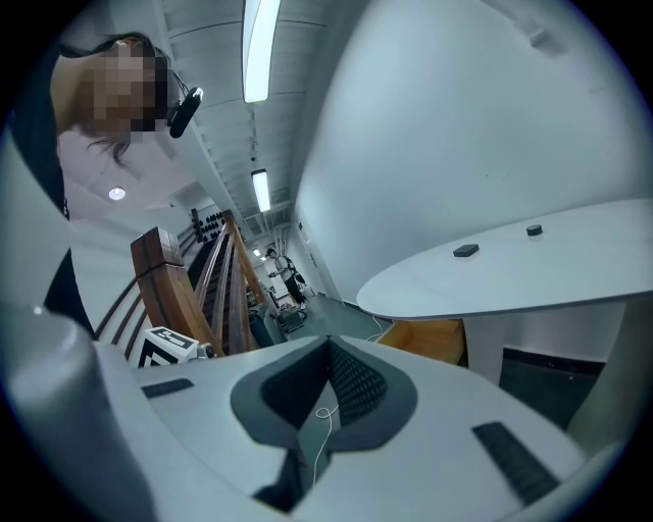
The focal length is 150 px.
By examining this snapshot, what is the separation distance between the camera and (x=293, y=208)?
3.299 metres

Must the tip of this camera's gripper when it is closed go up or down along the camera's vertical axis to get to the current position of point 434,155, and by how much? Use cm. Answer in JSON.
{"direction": "up", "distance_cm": 55.7}

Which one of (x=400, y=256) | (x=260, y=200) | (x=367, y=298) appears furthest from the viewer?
(x=260, y=200)

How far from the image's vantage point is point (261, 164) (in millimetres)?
2040

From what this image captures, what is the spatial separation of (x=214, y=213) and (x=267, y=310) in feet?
19.117

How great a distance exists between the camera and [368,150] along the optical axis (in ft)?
2.994

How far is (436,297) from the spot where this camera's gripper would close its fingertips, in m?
0.312

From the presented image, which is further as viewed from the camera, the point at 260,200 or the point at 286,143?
the point at 260,200

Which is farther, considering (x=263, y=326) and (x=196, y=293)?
(x=263, y=326)

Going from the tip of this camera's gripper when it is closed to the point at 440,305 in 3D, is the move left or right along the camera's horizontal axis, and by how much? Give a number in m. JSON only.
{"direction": "right", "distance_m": 0.230}

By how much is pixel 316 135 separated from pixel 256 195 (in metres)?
1.398

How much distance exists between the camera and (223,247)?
1.831 metres

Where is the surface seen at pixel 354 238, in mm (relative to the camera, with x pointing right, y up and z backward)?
(276, 229, -1579)

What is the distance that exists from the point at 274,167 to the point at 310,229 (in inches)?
49.75

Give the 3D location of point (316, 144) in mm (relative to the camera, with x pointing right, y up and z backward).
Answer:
(-123, 1263, -1442)

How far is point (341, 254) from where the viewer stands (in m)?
2.053

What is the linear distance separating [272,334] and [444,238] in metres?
1.972

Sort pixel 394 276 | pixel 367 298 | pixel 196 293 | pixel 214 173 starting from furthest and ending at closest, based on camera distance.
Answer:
1. pixel 214 173
2. pixel 196 293
3. pixel 394 276
4. pixel 367 298

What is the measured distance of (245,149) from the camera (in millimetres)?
1629

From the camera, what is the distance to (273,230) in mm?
4140

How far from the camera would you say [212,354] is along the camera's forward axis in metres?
0.170

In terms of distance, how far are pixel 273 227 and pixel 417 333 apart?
4229 millimetres

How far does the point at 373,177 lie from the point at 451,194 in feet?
1.828

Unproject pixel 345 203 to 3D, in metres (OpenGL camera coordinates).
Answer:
(0.172, 0.563, -1.467)

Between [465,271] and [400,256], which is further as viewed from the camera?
[400,256]

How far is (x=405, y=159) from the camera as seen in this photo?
2.356ft

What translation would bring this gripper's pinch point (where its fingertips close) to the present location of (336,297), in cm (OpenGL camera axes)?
(17.7, -73.1, -306.4)
